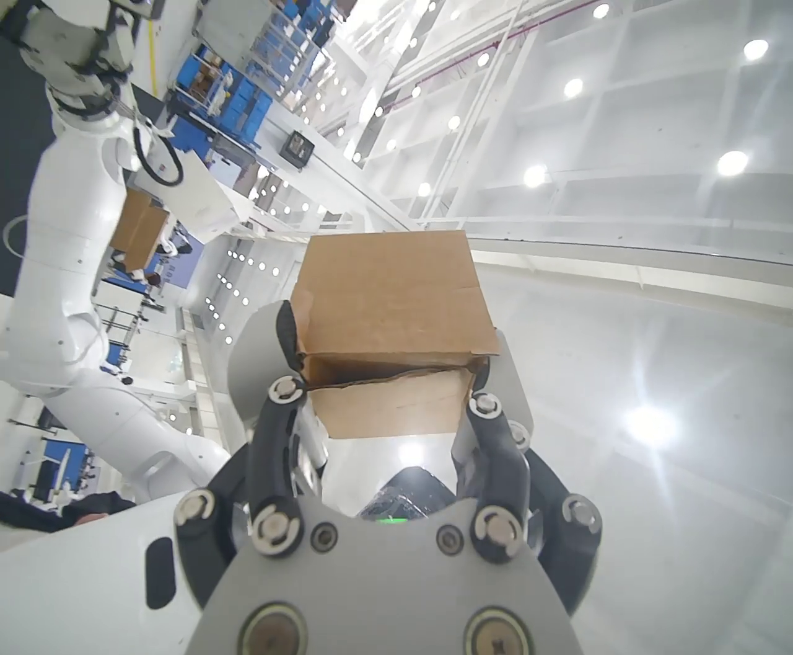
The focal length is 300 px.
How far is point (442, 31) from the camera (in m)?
6.514
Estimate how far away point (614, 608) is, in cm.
297.3
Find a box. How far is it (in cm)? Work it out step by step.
Pixel: (394, 326)
Opposite edges: (298, 339), (493, 328)
Size in pixels = sqrt((493 - 298)**2 + (339 - 328)**2) = 195 px
True size ~ 7.1 cm
Depth = focal length * true size / size in pixels = 300 * 7.1 / 195 = 10.9 cm
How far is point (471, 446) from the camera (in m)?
0.086
